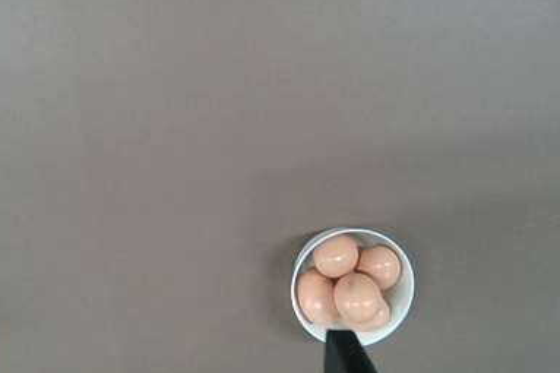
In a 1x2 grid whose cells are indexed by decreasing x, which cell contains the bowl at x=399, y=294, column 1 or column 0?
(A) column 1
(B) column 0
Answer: (B)
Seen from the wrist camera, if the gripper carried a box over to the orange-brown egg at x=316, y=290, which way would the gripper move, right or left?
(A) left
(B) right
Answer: (B)
